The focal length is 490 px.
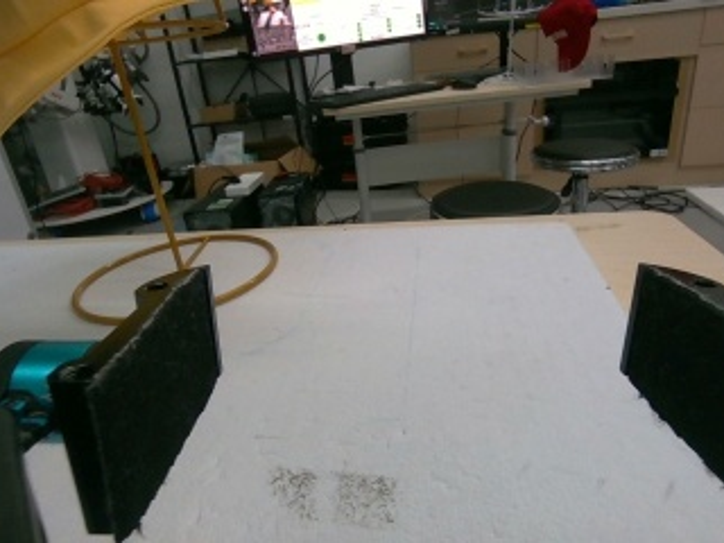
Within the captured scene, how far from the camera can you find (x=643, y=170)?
7.829ft

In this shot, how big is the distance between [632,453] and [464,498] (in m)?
0.07

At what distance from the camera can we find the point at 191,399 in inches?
3.42

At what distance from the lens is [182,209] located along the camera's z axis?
9.573ft

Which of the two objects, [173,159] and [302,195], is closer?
[302,195]

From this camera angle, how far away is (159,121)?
320.2cm

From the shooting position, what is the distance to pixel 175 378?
8.1cm

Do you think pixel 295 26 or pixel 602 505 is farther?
pixel 295 26

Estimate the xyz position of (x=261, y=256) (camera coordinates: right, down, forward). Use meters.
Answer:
(-0.086, -0.013, 0.421)

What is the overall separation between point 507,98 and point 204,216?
1.03 metres

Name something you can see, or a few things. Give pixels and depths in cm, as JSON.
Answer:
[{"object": "hat", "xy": [26, 44], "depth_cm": 25.6}]

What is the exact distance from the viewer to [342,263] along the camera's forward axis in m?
0.39

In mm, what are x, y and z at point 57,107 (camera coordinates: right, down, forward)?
(-1498, -809, 2422)

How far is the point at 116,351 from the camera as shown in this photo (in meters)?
0.07

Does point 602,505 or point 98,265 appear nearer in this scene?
point 602,505

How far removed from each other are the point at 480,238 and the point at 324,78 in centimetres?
292.3

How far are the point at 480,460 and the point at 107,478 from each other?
6.52 inches

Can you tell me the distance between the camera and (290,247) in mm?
431
